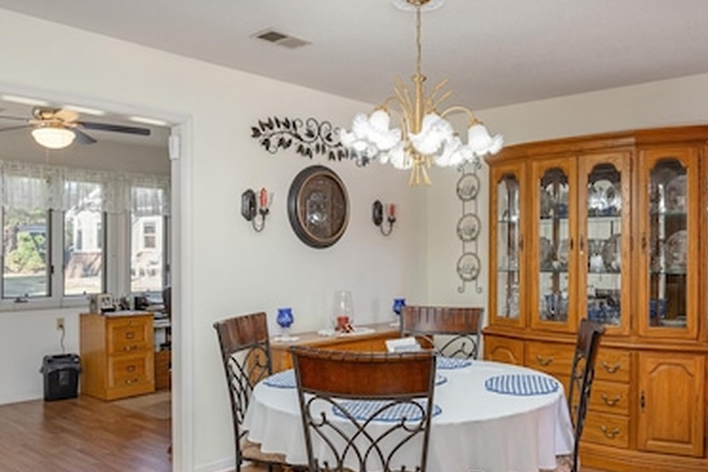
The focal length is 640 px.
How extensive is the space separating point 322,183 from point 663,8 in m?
2.54

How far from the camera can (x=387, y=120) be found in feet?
8.82

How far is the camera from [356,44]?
11.8ft

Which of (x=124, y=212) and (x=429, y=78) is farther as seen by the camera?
(x=124, y=212)

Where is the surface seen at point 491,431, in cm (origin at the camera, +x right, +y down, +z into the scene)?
(50, 70, 224)

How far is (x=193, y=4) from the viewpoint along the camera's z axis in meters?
3.13

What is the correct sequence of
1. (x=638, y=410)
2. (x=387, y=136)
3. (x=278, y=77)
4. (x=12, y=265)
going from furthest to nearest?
(x=12, y=265), (x=278, y=77), (x=638, y=410), (x=387, y=136)

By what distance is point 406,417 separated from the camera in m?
2.21

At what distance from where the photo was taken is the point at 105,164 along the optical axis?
272 inches

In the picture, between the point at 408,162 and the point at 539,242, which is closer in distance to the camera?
the point at 408,162

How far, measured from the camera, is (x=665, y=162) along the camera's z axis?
3783mm

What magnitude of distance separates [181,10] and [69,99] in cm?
79

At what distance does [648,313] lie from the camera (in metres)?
3.75

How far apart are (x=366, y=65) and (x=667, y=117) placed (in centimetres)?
203

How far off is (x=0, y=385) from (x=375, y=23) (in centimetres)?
502

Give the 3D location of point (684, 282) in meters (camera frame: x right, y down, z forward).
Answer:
(2.02, 0.28, 3.72)

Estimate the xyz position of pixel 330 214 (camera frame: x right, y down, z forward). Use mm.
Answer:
(-160, -158, 4769)

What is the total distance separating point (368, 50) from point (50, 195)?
13.7 ft

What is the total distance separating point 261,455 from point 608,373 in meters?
2.23

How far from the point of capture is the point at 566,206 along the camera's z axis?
419cm

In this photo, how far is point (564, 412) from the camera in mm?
2548

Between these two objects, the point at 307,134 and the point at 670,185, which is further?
the point at 307,134

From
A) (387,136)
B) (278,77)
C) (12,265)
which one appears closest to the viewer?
(387,136)
